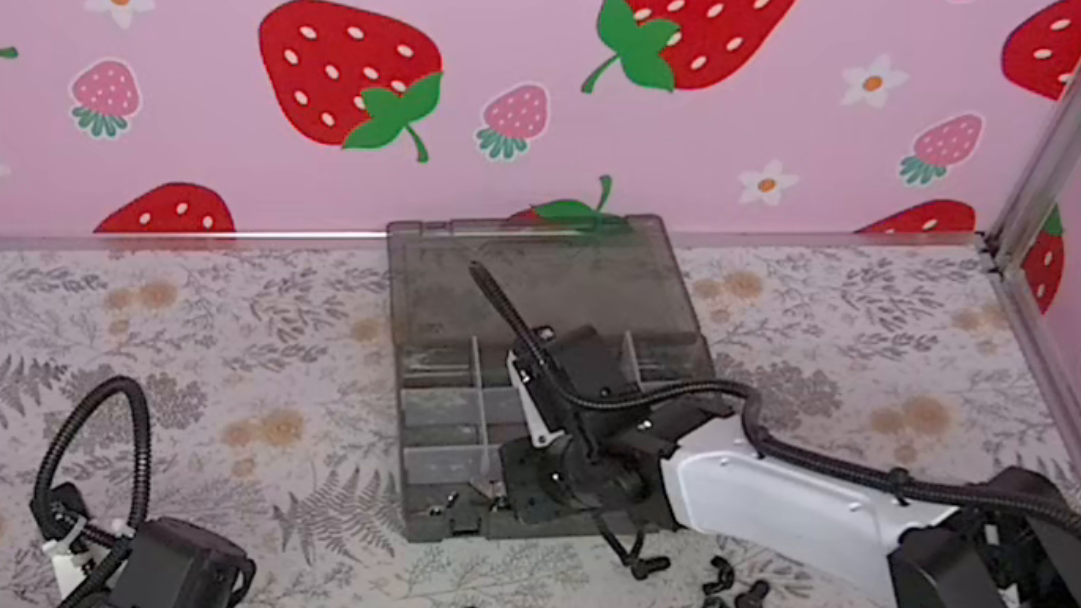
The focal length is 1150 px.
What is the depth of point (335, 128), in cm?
116.6
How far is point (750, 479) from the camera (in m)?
0.640
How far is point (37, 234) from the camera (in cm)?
127.2
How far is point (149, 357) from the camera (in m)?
1.142
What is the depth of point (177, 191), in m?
1.230
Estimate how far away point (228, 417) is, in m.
1.093
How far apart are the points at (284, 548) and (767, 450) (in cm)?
48.7
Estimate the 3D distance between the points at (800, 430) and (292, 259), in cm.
53.7
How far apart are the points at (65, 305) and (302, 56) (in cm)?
35.4
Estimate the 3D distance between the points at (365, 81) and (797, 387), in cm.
51.5
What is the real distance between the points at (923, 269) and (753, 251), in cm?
17.8
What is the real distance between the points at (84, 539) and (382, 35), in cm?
58.4
